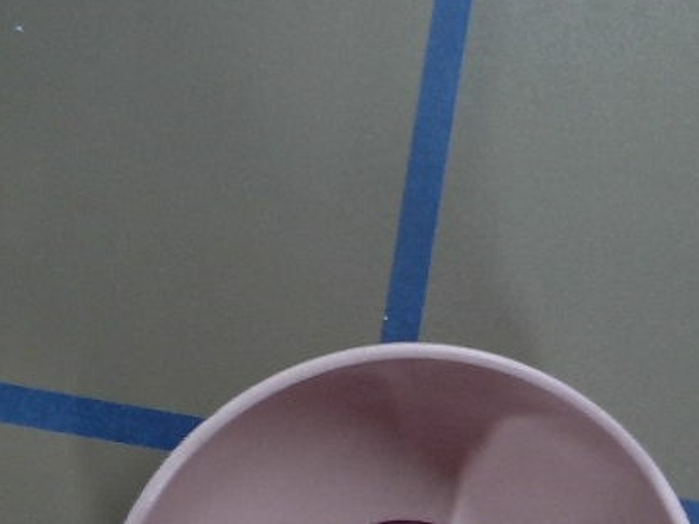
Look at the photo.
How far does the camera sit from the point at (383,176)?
21.1 cm.
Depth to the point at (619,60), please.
21.7 cm.
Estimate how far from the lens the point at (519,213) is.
21.6 cm.
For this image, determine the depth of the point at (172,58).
21.0 cm.
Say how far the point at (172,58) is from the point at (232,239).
5.1 cm.
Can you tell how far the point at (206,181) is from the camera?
21.0 cm.
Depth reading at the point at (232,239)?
21.0 cm.
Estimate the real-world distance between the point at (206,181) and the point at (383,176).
4.7 cm.
